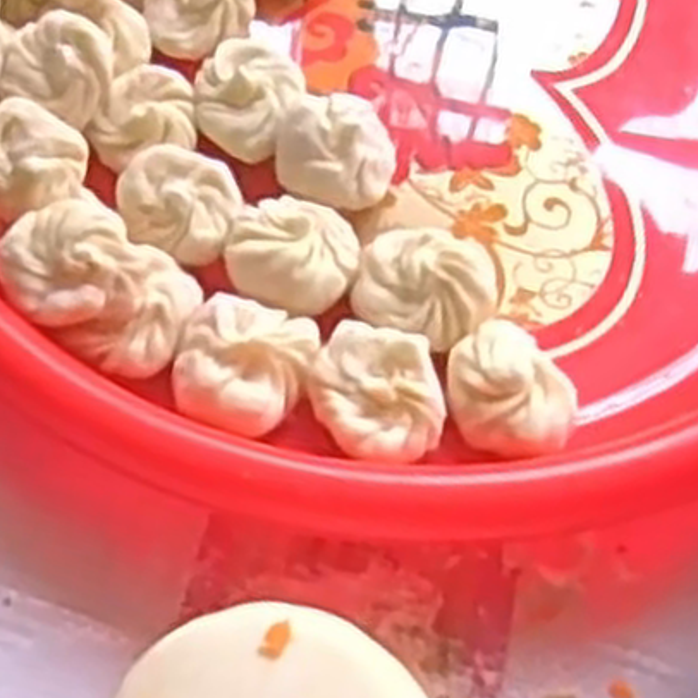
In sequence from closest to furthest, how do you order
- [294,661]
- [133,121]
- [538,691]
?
[294,661]
[538,691]
[133,121]

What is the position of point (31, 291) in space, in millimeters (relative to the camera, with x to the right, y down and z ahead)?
(-75, -13, 303)

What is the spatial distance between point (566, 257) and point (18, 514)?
0.156 meters

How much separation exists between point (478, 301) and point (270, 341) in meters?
0.052

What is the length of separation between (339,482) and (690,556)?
0.300 ft

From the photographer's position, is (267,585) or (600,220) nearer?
(267,585)

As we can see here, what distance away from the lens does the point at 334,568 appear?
31.2 centimetres

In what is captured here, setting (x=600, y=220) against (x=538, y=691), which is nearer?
(x=538, y=691)

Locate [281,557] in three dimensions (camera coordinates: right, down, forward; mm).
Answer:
(-16, 49, 314)

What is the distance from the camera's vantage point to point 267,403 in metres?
0.309

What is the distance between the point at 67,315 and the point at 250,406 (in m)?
0.048

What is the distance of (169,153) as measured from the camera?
1.087 feet

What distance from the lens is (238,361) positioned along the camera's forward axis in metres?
0.309

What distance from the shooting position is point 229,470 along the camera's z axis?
0.933 feet

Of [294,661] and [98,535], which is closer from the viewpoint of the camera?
[294,661]

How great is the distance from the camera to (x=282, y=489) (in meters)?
0.284

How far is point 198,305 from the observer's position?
31.8 cm

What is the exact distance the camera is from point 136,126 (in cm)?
34.2

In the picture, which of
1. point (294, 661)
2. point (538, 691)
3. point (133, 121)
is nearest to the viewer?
point (294, 661)

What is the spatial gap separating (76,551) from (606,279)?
0.153 metres

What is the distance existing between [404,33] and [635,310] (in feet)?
0.352

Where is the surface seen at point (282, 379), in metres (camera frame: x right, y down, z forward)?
(-0.016, 0.007, 0.313)

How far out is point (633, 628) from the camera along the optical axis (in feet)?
1.022
